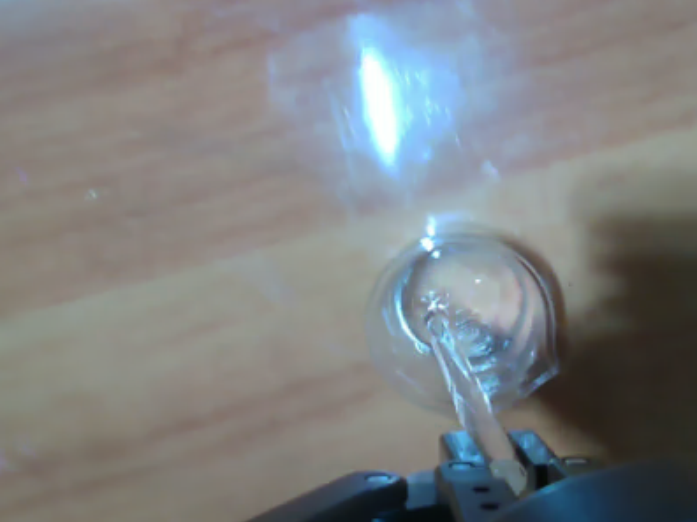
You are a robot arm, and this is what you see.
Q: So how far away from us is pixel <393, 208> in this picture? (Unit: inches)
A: Roughly 15.3 inches
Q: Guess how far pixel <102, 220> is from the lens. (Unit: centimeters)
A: Roughly 41.6 centimeters
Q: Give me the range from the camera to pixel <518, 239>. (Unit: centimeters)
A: Roughly 38.2 centimeters
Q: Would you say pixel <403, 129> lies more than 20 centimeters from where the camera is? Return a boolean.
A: True
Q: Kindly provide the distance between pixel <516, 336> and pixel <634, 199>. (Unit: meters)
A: Roughly 0.084 meters
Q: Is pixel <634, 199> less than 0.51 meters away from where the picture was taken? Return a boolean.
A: True
